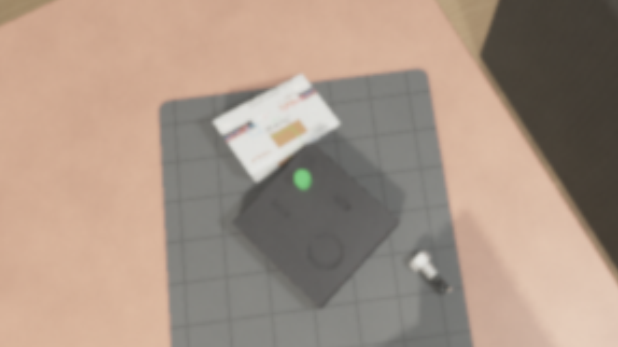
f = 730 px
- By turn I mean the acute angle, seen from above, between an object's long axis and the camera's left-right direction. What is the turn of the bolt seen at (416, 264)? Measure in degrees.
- 49 deg
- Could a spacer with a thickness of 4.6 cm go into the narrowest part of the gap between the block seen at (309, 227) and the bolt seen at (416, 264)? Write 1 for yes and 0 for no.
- 0
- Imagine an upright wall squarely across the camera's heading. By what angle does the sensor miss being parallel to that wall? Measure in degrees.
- 75 deg
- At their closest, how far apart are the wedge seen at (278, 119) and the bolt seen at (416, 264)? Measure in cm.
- 13.9 cm
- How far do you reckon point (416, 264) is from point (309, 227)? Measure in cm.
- 9.7 cm
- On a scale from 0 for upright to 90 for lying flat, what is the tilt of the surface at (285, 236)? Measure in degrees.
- 90 deg
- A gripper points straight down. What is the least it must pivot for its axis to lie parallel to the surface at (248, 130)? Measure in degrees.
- 73 deg
